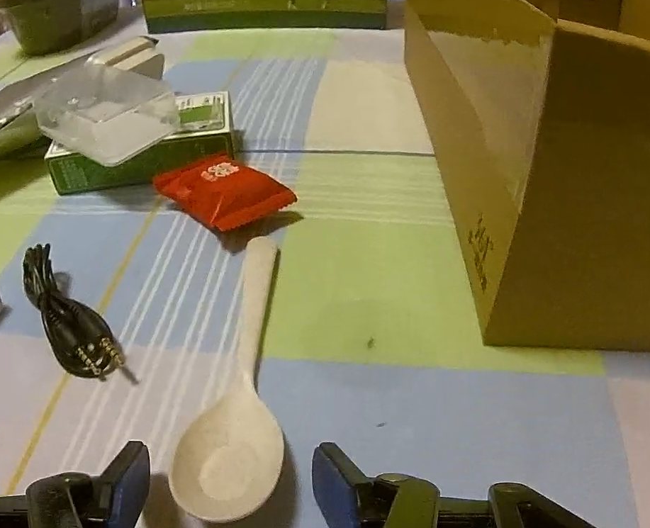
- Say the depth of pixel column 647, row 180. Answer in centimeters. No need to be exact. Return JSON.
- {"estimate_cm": 15}
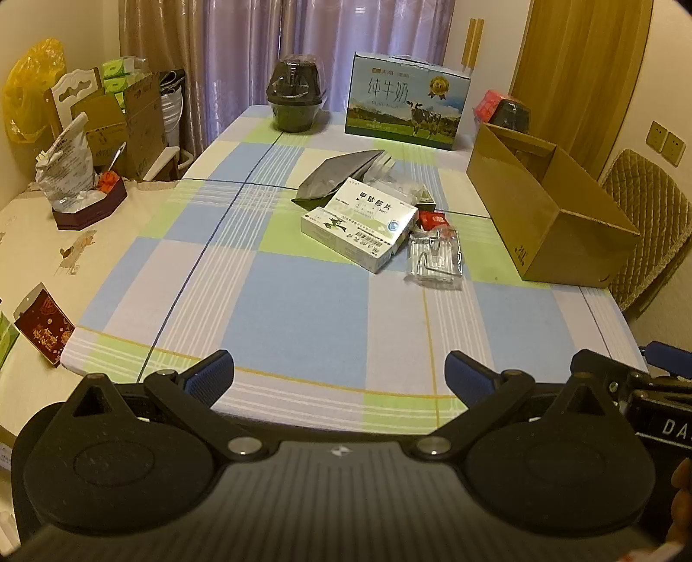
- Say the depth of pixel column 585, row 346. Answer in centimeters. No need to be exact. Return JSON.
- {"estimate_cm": 35}
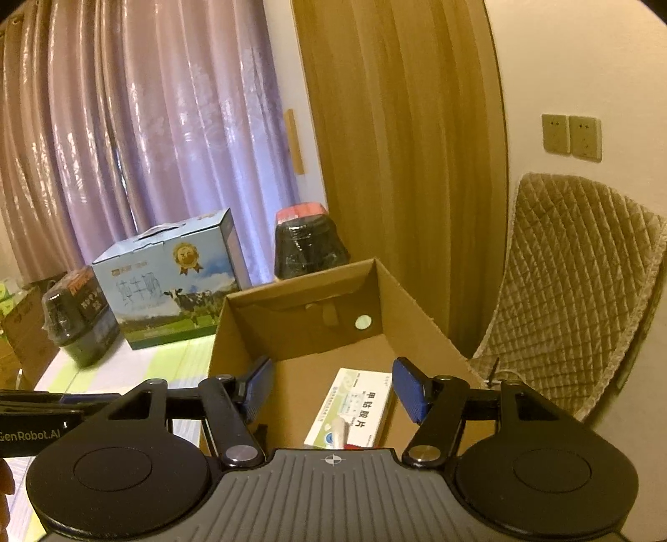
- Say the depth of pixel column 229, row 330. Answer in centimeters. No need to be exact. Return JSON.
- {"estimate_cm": 38}
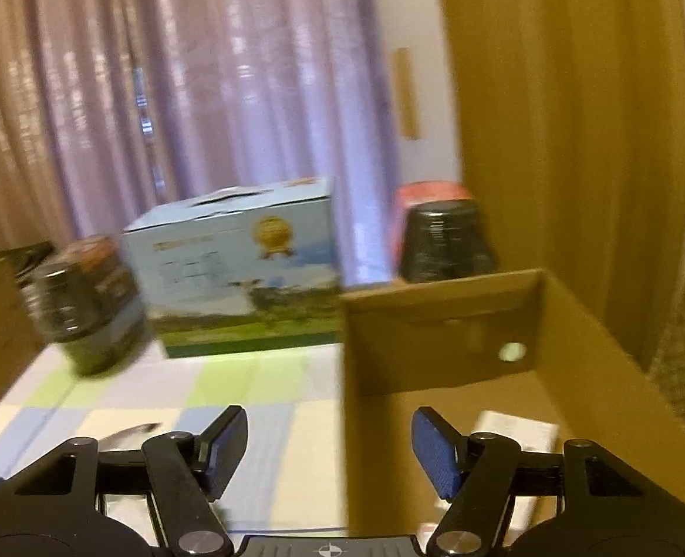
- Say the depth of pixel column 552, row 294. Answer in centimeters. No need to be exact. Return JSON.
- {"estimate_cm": 40}
